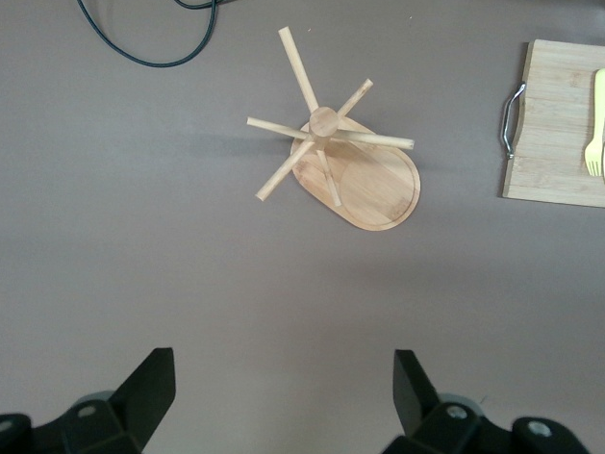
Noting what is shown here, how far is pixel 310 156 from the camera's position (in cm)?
58.6

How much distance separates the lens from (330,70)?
57.8 cm

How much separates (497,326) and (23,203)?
817mm

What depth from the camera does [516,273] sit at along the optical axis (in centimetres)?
62.0

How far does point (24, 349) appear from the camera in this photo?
0.64 metres

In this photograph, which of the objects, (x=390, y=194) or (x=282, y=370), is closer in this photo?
(x=390, y=194)

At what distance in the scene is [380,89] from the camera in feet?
1.91

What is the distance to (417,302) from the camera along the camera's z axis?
628mm

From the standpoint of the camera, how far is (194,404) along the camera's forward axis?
0.65 m

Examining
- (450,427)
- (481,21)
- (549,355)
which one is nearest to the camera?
(450,427)

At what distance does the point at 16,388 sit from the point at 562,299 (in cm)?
95.5

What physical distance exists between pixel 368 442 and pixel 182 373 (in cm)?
35.6

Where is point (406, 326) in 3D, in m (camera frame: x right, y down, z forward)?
(0.178, 0.171, 0.634)

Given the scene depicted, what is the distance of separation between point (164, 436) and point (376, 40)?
29.86 inches

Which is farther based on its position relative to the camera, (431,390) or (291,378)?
(291,378)

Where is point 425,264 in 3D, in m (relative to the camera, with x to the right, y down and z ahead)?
(0.205, 0.063, 0.619)

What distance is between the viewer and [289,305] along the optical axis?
62.9 cm

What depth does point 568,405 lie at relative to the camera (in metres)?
0.65

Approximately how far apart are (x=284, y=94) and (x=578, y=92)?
0.45 meters

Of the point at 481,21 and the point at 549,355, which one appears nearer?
the point at 481,21

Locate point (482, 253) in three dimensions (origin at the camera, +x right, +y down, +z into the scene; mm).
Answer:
(300, 44, 616)

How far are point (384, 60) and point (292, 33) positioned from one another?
0.15 m

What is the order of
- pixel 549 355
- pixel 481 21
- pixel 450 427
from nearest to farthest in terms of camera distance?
pixel 450 427 → pixel 481 21 → pixel 549 355
